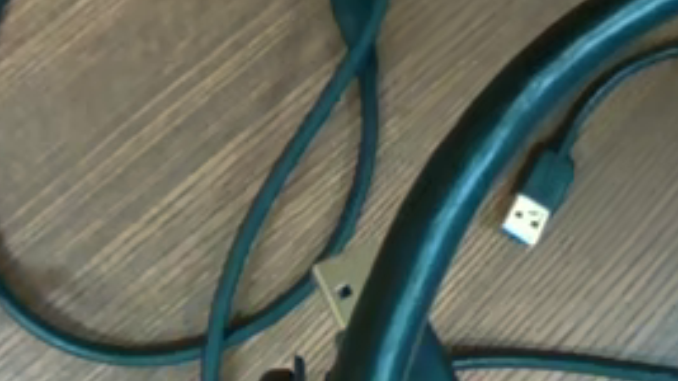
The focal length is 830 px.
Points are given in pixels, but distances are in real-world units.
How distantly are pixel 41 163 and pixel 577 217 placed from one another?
6.92 inches

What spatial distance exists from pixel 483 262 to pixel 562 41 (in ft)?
0.65

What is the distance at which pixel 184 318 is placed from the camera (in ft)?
0.85

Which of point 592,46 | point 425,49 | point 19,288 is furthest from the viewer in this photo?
point 425,49

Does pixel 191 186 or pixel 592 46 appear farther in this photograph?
pixel 191 186

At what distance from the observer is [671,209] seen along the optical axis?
0.898 feet

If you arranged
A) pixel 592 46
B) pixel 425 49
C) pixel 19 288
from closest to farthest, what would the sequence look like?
pixel 592 46 → pixel 19 288 → pixel 425 49

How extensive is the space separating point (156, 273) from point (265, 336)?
0.131 feet

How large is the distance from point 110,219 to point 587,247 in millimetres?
154

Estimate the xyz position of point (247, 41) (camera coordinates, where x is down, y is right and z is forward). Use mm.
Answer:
(-51, -31, 279)

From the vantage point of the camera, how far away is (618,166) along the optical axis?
0.28 metres

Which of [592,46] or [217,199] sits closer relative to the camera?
[592,46]

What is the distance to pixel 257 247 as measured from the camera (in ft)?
0.87

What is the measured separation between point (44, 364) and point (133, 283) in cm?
3.6

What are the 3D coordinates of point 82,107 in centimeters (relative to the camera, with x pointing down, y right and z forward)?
(-2.8, -8.6, 27.2)

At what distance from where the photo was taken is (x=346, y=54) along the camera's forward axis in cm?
26.5

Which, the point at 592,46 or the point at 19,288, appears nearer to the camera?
the point at 592,46

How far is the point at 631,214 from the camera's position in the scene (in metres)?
0.27

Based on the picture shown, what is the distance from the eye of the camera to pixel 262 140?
10.72 inches

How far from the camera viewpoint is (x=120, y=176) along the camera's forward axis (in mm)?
268

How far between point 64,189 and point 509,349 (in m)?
0.15

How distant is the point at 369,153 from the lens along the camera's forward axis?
270mm

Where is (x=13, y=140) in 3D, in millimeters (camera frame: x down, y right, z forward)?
(-16, -107, 269)
